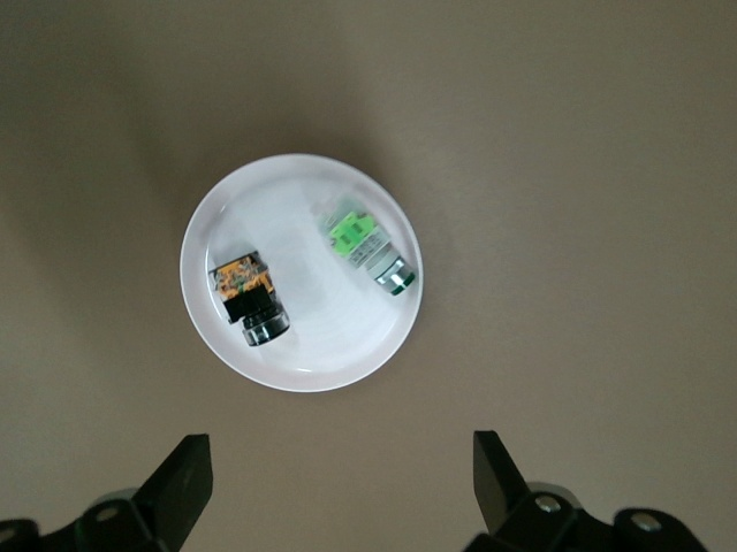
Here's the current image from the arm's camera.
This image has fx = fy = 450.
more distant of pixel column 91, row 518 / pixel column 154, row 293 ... pixel column 154, row 293
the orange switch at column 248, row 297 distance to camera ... 33.0cm
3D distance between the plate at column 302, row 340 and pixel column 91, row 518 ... 26.5cm
